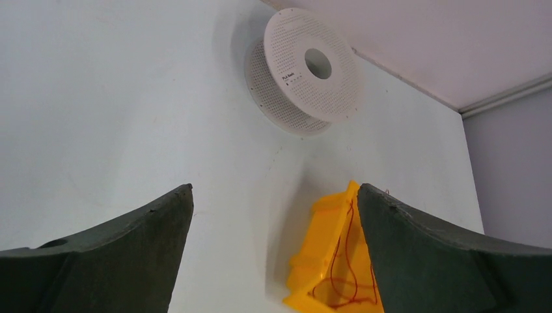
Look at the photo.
Using the camera's axis convention (x right, y down, z forward), give the vector in inches that goes from the gripper's fingertips to the white perforated spool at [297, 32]. [1.3, -8.4, 11.3]
